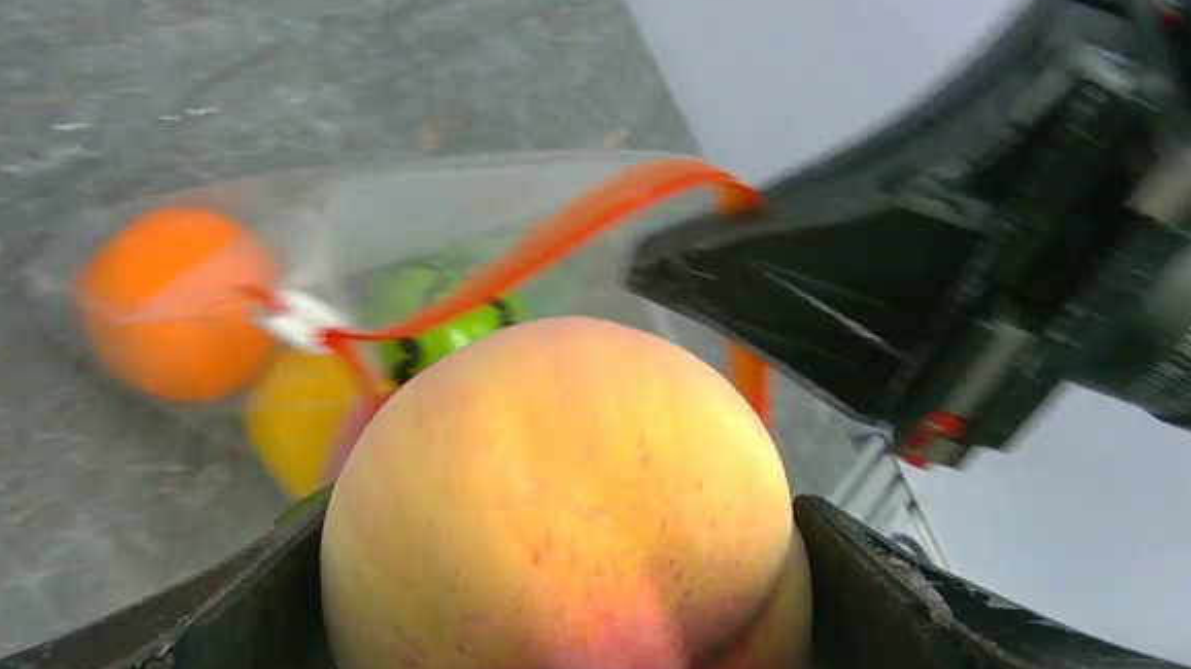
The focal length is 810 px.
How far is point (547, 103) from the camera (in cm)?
55.9
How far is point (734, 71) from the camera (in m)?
0.66
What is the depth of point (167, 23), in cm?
39.2
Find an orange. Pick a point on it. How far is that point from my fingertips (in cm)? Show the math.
Where the fingertips would meet: pixel (570, 514), depth ~ 14.9 cm
Orange: pixel (165, 313), depth ~ 30.3 cm
Forward = object depth - fingertip depth = 30.3 - 14.9 = 15.4 cm
Right of the fingertips ~ -15.6 cm
Down from the fingertips ~ -5.6 cm
Straight-line distance = sqrt(forward**2 + right**2 + down**2) = sqrt(15.4**2 + (-15.6)**2 + (-5.6)**2) = 22.6 cm
